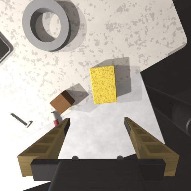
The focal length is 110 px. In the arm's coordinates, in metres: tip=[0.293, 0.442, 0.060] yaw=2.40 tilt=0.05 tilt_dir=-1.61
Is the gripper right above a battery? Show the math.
Battery: pixel (55, 118)
Going straight down, the gripper lands at: (98, 96)
Error right in the image: about -0.136 m
Error up in the image: about -0.080 m
Image right, in the arm's axes = (cos(yaw), sin(yaw)) = (cos(2.40), sin(2.40)) = (-0.737, 0.675)
Image up, in the arm's axes = (-sin(yaw), cos(yaw)) = (-0.675, -0.737)
Move = error right * image right + error up * image up = -0.136 * (-0.737, 0.675) + (-0.080) * (-0.675, -0.737) = (0.154, -0.033) m
New position = tip + move = (0.293, 0.442) + (0.154, -0.033) = (0.447, 0.409) m
Distance to move = sqrt(0.154^2 + (-0.033)^2) = 0.157 m
Lined up (within 0.02 m)? 0.157 >= 0.02, so no
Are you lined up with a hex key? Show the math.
Hex key: pixel (20, 121)
Going straight down, the gripper lands at: (98, 96)
Error right in the image: about -0.254 m
Error up in the image: about -0.094 m
Image right, in the arm's axes = (cos(yaw), sin(yaw)) = (cos(2.40), sin(2.40)) = (-0.737, 0.675)
Image up, in the arm's axes = (-sin(yaw), cos(yaw)) = (-0.675, -0.737)
Move = error right * image right + error up * image up = -0.254 * (-0.737, 0.675) + (-0.094) * (-0.675, -0.737) = (0.251, -0.102) m
New position = tip + move = (0.293, 0.442) + (0.251, -0.102) = (0.544, 0.340) m
Distance to move = sqrt(0.251^2 + (-0.102)^2) = 0.271 m
Lined up (within 0.02 m)? 0.271 >= 0.02, so no
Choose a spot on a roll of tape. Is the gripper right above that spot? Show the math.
Roll of tape: pixel (31, 20)
Going straight down, the gripper lands at: (98, 96)
Error right in the image: about -0.165 m
Error up in the image: about 0.189 m
Image right, in the arm's axes = (cos(yaw), sin(yaw)) = (cos(2.40), sin(2.40)) = (-0.737, 0.675)
Image up, in the arm's axes = (-sin(yaw), cos(yaw)) = (-0.675, -0.737)
Move = error right * image right + error up * image up = -0.165 * (-0.737, 0.675) + 0.189 * (-0.675, -0.737) = (-0.006, -0.251) m
New position = tip + move = (0.293, 0.442) + (-0.006, -0.251) = (0.287, 0.191) m
Distance to move = sqrt((-0.006)^2 + (-0.251)^2) = 0.251 m
Lined up (within 0.02 m)? 0.251 >= 0.02, so no
